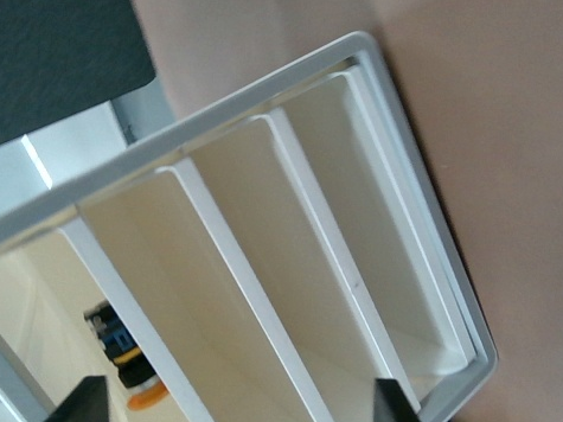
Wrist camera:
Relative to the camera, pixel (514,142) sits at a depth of 27.0 centimeters.
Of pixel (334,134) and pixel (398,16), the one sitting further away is pixel (334,134).
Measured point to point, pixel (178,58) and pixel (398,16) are 38.7 centimeters apart.
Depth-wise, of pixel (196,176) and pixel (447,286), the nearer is pixel (196,176).
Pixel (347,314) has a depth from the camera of 33.8 centimeters.
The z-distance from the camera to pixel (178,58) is 61.0 centimeters.
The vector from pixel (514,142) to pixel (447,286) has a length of 13.0 centimeters.
